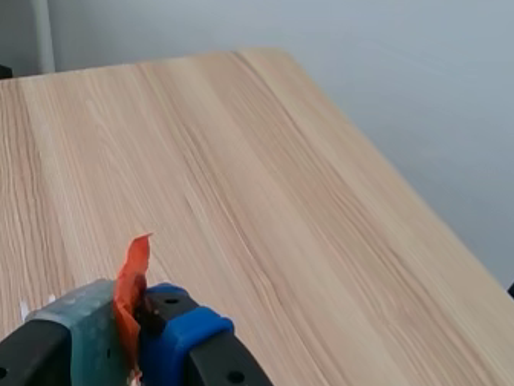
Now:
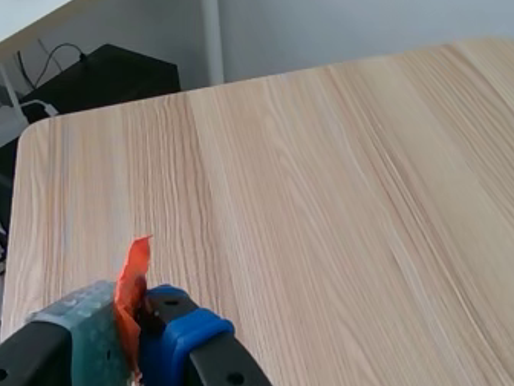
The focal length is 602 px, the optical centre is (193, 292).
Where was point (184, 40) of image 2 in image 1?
[17, 47]
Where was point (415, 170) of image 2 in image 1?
[205, 142]
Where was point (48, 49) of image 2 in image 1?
out of view
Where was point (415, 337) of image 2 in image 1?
[201, 257]
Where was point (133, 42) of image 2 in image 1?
out of view
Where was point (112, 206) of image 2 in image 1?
out of view
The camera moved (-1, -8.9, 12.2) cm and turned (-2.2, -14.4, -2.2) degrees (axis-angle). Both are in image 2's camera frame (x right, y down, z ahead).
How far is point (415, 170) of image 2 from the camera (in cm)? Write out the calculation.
In image 1: (205, 142)
Lens distortion: small
Corrected for the turn = (205, 142) rotated by (2.2, 14.4, 2.2) degrees = (368, 114)
Disparity in y = 114 - 170 = -56 px
Pixels from centre = 114 - 292 = -178 px
Depth = (focal length * move down - pixels from centre * move ahead) / disparity = (602 * (-8.9) - (-178) * 12.2) / (-56) = (-5357.8 - (-2171.6)) / (-56) = -3186.2 / (-56) = 56.9 cm
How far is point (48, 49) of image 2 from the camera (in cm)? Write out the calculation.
In image 1: out of view, so can't triangulate
Estimated depth ≈ 153.0 cm
